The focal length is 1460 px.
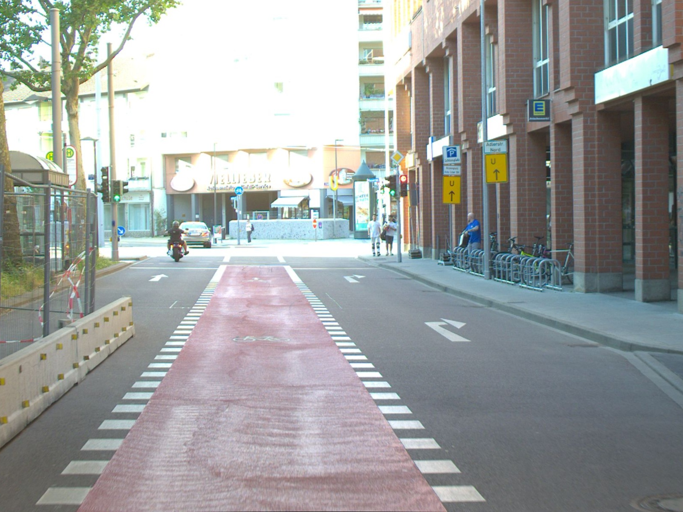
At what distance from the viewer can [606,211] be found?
97.0 ft

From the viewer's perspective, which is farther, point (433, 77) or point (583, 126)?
point (433, 77)

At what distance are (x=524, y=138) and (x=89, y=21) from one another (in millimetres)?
17422

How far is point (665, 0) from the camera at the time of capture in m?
26.0

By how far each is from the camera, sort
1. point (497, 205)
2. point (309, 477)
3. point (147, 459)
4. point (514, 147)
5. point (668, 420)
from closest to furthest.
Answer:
point (309, 477)
point (147, 459)
point (668, 420)
point (514, 147)
point (497, 205)

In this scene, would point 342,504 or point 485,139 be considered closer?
point 342,504

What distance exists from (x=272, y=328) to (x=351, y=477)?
12.7 meters

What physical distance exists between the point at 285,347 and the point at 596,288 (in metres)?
12.7

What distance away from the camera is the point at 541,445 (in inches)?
411

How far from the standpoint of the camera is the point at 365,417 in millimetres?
11944

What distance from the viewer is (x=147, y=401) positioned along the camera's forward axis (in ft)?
42.5

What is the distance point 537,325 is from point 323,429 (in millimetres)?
11521

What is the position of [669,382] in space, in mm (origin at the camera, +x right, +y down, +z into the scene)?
(3272, 1249, 14674)

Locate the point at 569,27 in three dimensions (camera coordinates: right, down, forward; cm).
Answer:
(521, -519, 3350)

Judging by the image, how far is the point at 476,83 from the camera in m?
44.4

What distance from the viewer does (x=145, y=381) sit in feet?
48.1

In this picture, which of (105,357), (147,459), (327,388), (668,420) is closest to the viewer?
(147,459)

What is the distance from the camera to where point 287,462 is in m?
9.69

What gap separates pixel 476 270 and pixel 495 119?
475 cm

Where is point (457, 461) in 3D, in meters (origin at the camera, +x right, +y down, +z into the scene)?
(0.78, 1.37, 9.80)

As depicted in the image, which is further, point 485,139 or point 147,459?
point 485,139

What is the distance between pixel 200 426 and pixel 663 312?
1327 centimetres

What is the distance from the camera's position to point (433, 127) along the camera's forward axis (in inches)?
2269
